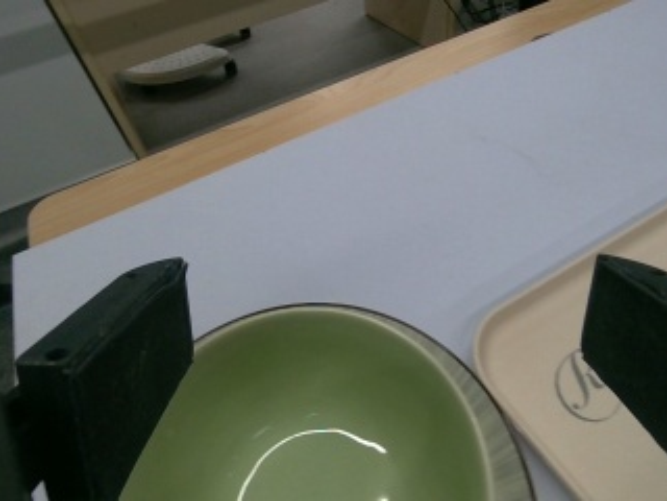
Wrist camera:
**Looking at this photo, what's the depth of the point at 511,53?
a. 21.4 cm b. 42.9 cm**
b

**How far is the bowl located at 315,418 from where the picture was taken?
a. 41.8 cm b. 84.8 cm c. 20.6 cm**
c

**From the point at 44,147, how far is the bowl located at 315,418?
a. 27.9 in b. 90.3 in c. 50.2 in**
c

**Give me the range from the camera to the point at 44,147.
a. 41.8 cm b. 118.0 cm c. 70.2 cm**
b

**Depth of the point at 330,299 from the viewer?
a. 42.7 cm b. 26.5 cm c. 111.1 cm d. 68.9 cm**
b

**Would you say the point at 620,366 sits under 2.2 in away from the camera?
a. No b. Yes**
a

